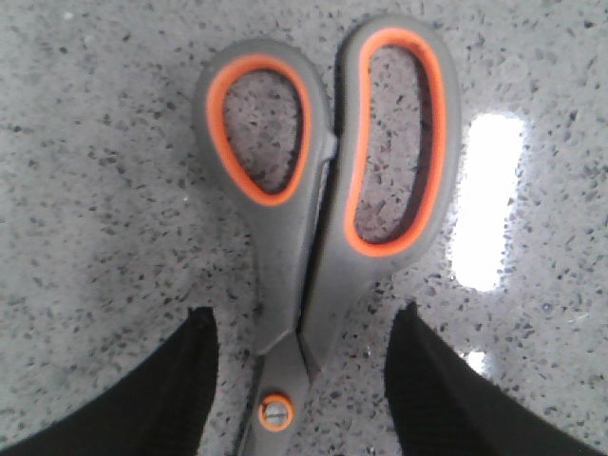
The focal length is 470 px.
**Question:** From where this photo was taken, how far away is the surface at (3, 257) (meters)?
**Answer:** 0.152 meters.

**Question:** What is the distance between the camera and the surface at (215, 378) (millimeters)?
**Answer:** It's about 109 millimeters away.

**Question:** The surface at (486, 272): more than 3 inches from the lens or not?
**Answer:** yes

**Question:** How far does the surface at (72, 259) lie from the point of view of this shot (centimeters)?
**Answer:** That's 15.0 centimeters.

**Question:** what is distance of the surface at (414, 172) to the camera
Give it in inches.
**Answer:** Approximately 5.5 inches.

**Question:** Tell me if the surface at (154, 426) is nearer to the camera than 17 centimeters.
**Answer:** yes

